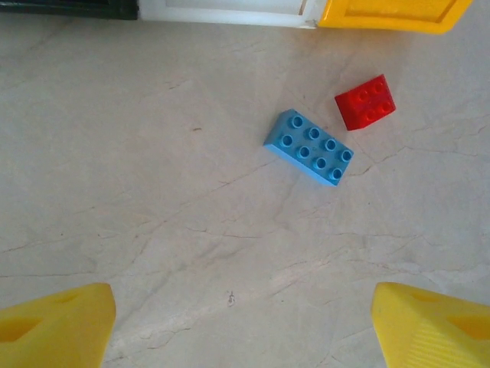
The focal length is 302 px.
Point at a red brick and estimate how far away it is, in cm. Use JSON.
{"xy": [367, 102], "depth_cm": 23.7}
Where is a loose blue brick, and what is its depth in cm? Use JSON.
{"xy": [309, 146], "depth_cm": 22.6}
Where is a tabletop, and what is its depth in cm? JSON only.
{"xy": [153, 191], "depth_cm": 21.6}
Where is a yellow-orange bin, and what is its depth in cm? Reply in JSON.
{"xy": [383, 11], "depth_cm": 21.8}
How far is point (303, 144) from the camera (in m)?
0.225
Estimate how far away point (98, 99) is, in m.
0.203
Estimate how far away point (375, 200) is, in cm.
26.8
